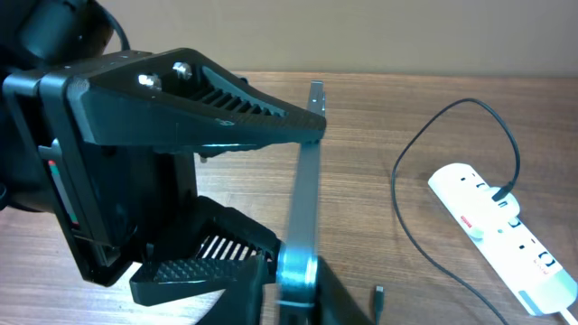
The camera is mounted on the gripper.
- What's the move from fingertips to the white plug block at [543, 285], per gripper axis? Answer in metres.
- 0.303 m to the right, then 0.205 m down, then 0.182 m forward
